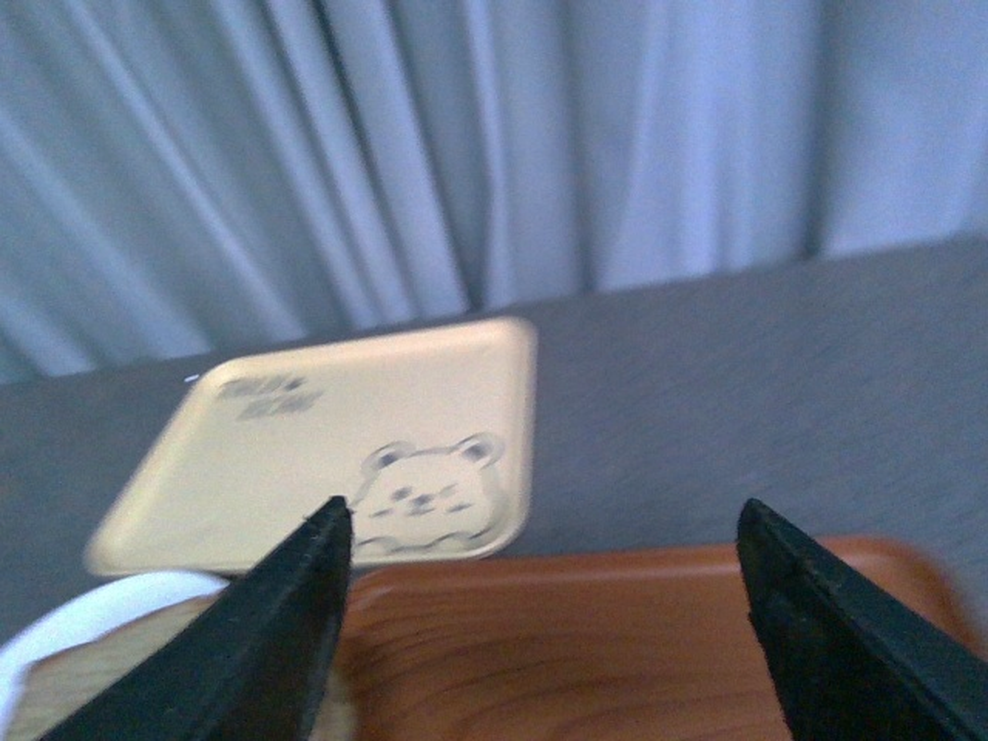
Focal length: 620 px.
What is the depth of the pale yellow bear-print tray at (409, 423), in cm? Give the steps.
Actual size ≈ 33.0 cm
Edge pixels: (143, 461), (530, 435)
Size in the image = sqrt((530 - 143)^2 + (461 - 435)^2) = 388 px
Distance from the camera = focal length * actual size / size in the image = 620 * 33.0 / 388 = 52.7 cm
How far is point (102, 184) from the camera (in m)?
0.52
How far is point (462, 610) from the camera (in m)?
0.35
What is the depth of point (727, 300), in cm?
56.2
